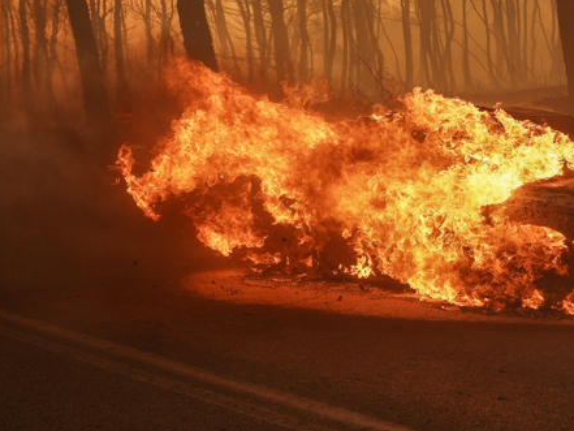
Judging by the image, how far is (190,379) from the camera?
5.96 metres

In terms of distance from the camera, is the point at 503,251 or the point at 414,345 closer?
the point at 414,345

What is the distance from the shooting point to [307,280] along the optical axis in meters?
9.16

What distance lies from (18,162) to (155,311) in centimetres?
1362

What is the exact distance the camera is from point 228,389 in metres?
5.67

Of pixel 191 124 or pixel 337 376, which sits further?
pixel 191 124

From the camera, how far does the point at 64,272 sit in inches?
410

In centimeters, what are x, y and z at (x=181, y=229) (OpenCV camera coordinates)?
(-151, 20, 1317)

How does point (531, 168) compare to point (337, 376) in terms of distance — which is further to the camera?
point (531, 168)

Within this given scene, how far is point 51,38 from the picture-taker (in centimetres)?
4644

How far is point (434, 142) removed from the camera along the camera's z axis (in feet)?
29.0

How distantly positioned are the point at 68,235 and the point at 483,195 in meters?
7.33

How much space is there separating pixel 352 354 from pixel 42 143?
1708 centimetres

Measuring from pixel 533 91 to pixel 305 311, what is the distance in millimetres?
19101

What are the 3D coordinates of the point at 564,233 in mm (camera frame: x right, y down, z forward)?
(2380, 162, 7306)

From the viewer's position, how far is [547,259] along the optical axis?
762 cm

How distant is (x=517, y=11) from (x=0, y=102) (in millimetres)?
27152

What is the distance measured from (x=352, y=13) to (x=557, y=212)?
39.9m

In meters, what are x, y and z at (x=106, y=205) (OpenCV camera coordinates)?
(-3.13, -0.20, 15.95)

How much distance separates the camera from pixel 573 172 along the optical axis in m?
8.45

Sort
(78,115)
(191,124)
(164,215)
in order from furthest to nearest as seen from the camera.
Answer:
(78,115) → (164,215) → (191,124)

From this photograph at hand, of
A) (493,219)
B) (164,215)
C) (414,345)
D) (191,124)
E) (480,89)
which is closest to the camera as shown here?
(414,345)

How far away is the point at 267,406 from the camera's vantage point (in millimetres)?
5288
